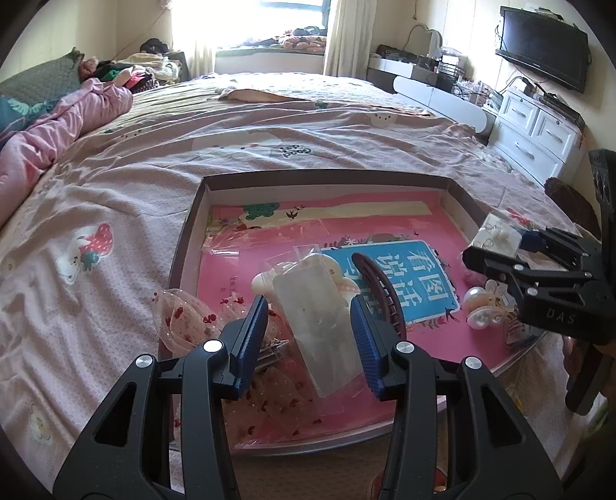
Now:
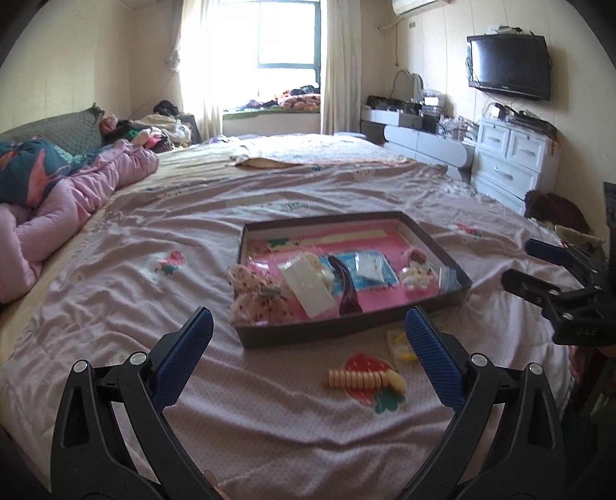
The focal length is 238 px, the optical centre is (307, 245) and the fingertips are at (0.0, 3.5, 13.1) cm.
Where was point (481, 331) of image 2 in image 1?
[544, 389]
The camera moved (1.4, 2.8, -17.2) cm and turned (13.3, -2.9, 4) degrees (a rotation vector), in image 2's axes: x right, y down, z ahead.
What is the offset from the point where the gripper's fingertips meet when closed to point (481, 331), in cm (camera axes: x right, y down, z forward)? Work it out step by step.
In image 1: (544, 389)
Lens distortion: too large to triangulate
Depth by eye ≈ 22.9 cm
Right of the camera ≈ 22.4 cm
Down from the camera ≈ 11.1 cm
Offset = (right, down, depth) − fingertips = (22.4, 11.1, 22.9) − (0.0, 3.5, 13.1) = (22.4, 7.6, 9.8) cm
Would the fingertips close on that exact spot? no
